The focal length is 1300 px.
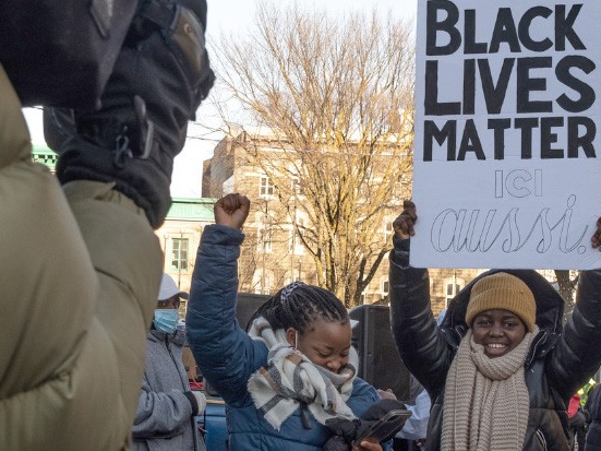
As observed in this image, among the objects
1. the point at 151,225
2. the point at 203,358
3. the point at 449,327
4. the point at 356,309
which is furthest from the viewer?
the point at 356,309

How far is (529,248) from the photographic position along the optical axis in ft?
15.8

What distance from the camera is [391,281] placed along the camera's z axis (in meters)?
5.09

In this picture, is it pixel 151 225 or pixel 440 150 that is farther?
pixel 440 150

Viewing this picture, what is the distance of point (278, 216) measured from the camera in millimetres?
35190

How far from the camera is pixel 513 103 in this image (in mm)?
5005

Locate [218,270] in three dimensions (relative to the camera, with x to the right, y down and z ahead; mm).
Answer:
(-270, 148, 4298)

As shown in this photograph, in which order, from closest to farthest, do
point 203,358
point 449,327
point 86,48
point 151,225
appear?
point 86,48 < point 151,225 < point 203,358 < point 449,327

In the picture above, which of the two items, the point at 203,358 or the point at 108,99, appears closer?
the point at 108,99

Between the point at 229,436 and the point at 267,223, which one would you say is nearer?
the point at 229,436

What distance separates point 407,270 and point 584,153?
2.64 ft

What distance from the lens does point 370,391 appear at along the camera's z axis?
510 centimetres

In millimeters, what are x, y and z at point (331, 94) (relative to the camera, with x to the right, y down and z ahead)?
(752, -3225, 32091)

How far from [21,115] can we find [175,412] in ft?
15.2

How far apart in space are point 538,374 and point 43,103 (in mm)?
3877

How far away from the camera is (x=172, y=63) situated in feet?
5.59

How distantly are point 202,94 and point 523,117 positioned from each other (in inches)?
129

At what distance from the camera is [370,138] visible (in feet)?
108

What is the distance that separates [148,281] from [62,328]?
0.24 metres

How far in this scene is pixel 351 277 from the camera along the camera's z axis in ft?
109

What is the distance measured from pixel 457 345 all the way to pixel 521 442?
23.3 inches

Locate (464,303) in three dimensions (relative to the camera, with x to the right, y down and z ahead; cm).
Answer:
(71, 34, 567)

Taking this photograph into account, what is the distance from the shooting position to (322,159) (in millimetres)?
32529
